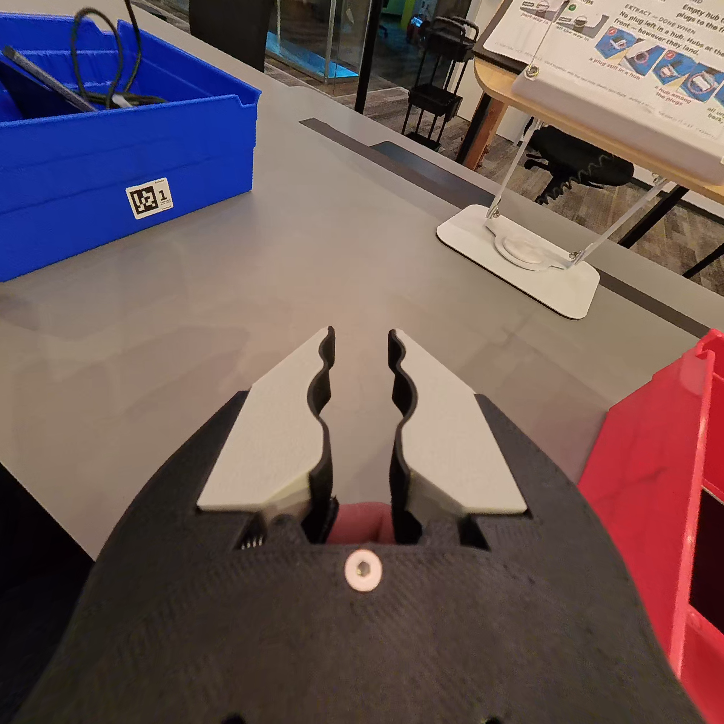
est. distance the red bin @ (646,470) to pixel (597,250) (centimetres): 48.6
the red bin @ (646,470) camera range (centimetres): 17.8
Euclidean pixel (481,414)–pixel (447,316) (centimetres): 26.2
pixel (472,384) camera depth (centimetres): 28.3
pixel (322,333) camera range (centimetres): 12.5
